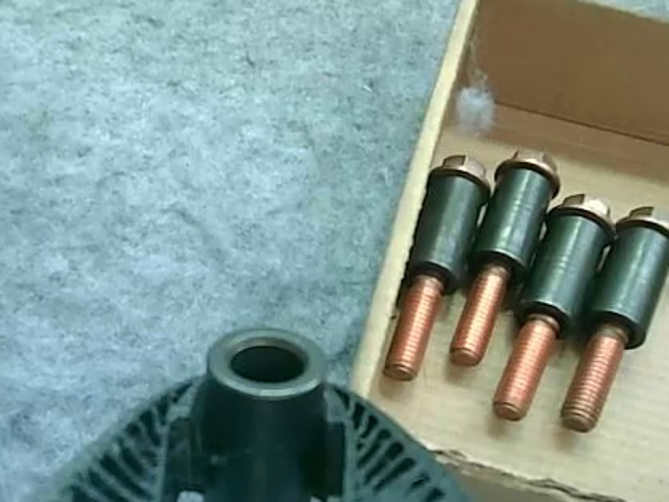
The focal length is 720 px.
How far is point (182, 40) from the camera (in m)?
0.274
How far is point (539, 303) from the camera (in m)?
0.203
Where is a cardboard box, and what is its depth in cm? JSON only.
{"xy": [655, 113], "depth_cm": 24.8}
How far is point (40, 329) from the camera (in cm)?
20.6
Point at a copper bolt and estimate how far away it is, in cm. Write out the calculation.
Location: (536, 337)
Edge pixels: (505, 417), (546, 316)
Apparent span = sqrt((546 - 505)^2 + (417 - 316)^2) = 109 px
True span: about 3.2 cm
Depth = focal length * true span / apparent span = 720 * 3.2 / 109 = 21.1 cm
